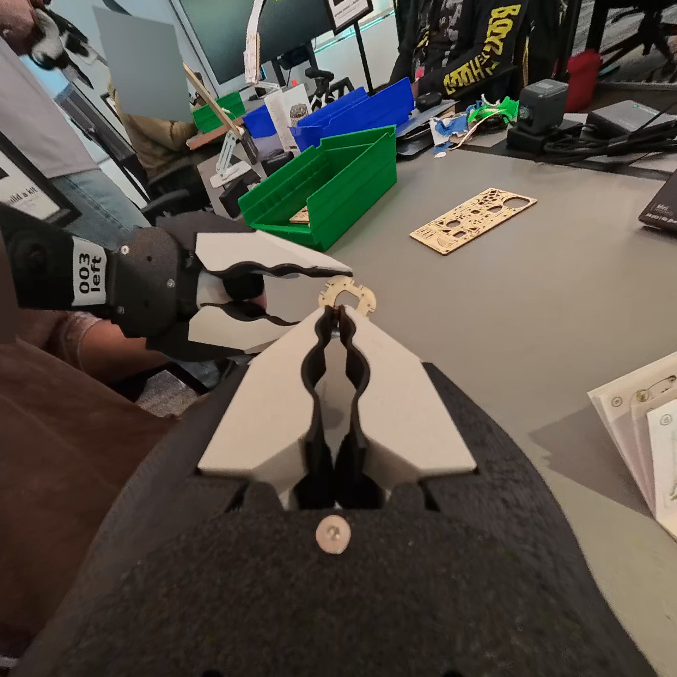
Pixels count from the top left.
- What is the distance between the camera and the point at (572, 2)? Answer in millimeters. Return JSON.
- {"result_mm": 735}
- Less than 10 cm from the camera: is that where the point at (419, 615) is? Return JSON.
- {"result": true}
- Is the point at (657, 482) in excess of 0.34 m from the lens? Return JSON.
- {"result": false}
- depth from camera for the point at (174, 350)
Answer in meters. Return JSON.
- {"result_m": 0.187}
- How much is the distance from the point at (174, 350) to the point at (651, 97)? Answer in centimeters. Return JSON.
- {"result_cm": 291.6}
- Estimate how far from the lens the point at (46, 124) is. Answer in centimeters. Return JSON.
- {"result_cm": 56.7}
